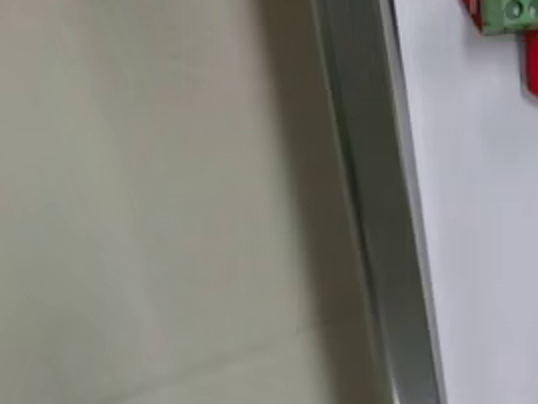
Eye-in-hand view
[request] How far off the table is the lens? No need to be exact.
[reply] 16 centimetres
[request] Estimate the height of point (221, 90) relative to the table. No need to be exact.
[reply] 0 centimetres
